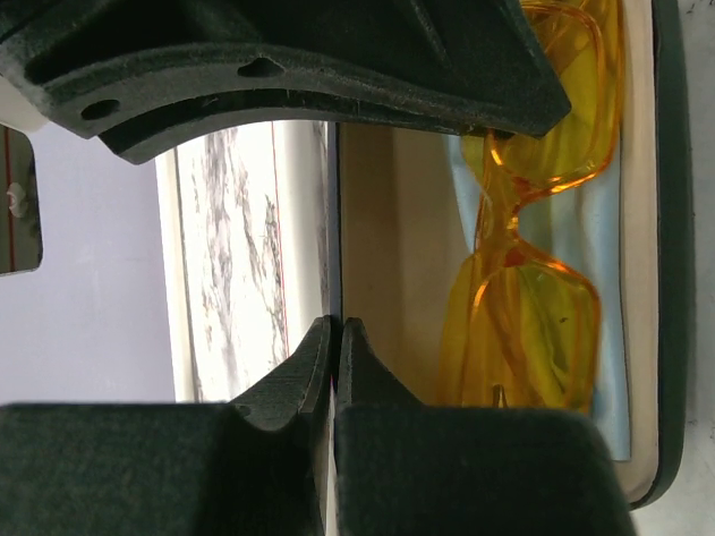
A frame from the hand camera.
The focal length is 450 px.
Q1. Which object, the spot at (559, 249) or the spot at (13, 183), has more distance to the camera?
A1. The spot at (559, 249).

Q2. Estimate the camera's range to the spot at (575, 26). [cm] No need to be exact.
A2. 13 cm.

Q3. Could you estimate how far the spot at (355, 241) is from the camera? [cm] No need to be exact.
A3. 14 cm.

